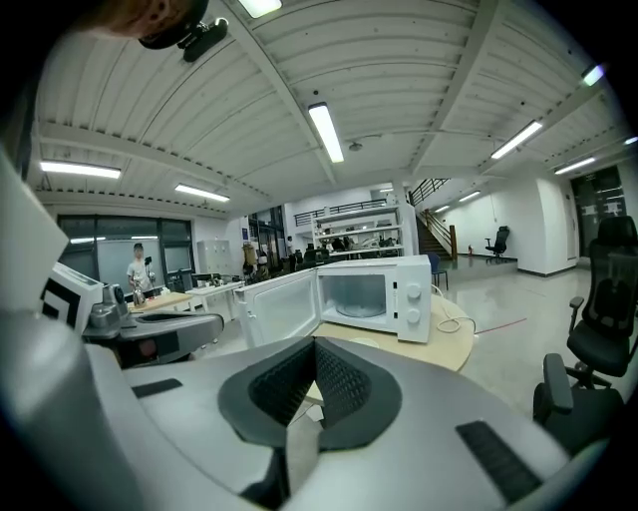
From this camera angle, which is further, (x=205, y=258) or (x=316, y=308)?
(x=205, y=258)

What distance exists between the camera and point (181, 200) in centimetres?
292.4

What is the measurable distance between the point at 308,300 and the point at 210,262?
13.478 feet

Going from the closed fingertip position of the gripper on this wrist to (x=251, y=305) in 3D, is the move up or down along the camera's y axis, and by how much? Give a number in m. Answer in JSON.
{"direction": "down", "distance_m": 0.063}

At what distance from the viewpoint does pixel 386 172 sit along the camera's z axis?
3170 millimetres

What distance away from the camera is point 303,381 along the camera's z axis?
0.089m

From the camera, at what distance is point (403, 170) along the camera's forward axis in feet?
9.966

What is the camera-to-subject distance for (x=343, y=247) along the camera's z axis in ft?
11.060

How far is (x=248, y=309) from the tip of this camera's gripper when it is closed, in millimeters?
308

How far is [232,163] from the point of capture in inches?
87.66

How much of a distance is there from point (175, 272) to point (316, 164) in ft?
14.634

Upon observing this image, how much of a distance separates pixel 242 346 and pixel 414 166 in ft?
15.513

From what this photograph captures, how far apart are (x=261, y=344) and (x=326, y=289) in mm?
390

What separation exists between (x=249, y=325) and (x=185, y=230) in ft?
16.128

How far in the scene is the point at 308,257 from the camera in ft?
5.621

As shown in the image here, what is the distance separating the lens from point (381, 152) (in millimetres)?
2469

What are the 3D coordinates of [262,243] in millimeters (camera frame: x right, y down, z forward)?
(-1802, -603, 4881)

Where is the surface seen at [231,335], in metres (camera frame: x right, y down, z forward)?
(-1.348, 1.191, 2.081)

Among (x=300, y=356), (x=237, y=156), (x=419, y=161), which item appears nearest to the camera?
(x=300, y=356)

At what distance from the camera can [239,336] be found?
6.725 feet

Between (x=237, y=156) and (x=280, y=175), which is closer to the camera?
(x=237, y=156)

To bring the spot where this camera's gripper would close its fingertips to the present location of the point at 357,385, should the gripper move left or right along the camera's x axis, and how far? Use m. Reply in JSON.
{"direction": "right", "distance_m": 0.027}

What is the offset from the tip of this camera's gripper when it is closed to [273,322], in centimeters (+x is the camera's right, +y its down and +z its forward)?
(-12.3, 13.5, 32.5)

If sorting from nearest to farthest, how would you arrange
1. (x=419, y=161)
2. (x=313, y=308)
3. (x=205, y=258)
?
(x=313, y=308), (x=419, y=161), (x=205, y=258)

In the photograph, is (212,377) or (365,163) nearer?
(212,377)

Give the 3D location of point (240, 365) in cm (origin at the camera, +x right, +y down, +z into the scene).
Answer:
(-3.5, 4.8, 5.7)

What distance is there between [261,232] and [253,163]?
8.872ft
